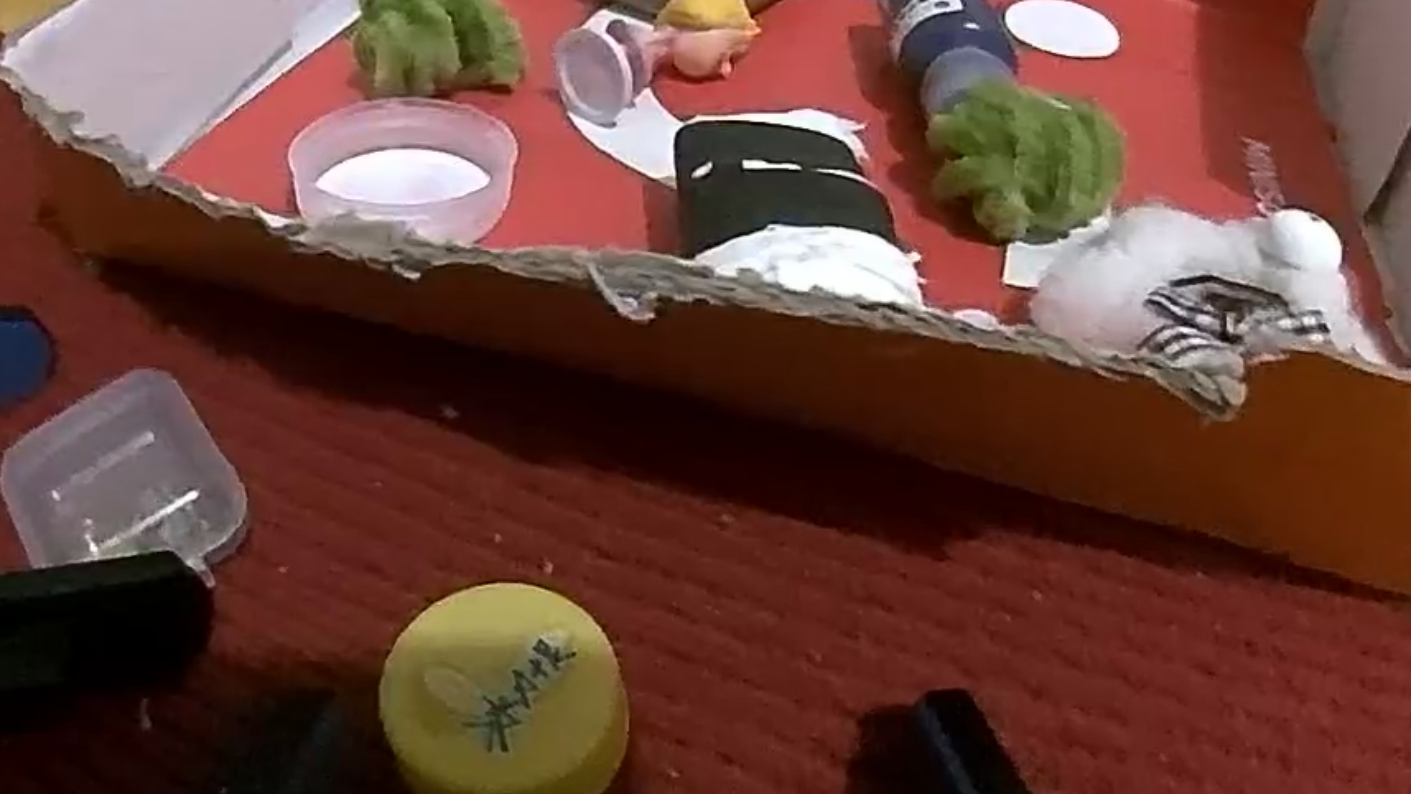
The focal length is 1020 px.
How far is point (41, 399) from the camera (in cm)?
16.7
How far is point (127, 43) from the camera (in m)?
0.177
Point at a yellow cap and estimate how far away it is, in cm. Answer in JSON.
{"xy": [504, 705], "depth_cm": 11.4}
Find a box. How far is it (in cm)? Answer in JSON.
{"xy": [962, 384], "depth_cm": 11.0}
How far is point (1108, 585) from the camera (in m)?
0.132
